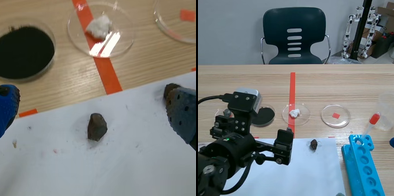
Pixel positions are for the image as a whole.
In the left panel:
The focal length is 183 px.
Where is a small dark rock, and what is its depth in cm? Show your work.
Pixel: (97, 127)
Opposite edges: (94, 140), (100, 114)
Apparent size = √((100 − 94)² + (140 − 114)²) = 27 px
Real size ≈ 2.8 cm
Depth = focal length × real size ÷ apparent size = 183 × 2.8 ÷ 27 = 19.0 cm
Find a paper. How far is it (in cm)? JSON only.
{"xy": [75, 167], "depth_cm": 18.5}
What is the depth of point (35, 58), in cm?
22.2
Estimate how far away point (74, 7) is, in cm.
25.9
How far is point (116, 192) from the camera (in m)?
0.180
